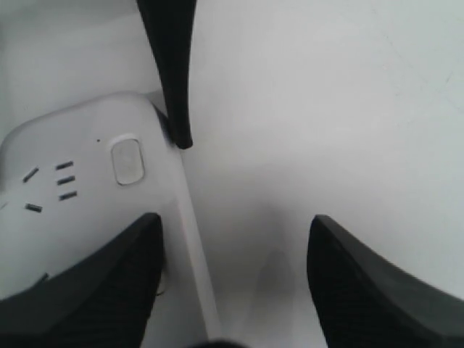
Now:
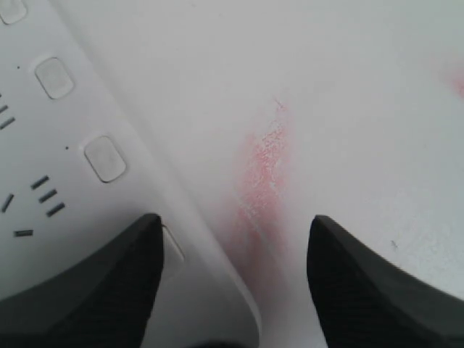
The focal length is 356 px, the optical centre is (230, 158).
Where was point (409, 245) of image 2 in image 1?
out of view
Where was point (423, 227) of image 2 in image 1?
out of view
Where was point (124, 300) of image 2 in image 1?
on the gripper
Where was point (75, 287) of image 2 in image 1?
on the gripper
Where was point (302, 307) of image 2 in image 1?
out of view
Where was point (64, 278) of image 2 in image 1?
on the gripper
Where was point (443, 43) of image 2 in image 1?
out of view
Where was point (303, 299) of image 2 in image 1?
out of view
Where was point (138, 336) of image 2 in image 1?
on the gripper
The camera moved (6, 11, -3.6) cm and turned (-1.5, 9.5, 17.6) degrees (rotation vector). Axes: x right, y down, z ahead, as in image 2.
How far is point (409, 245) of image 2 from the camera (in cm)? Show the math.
In image 1: out of view, so can't triangulate
Estimated depth ≈ 15.5 cm
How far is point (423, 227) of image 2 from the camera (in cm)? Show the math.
In image 1: out of view, so can't triangulate
Estimated depth ≈ 15.7 cm
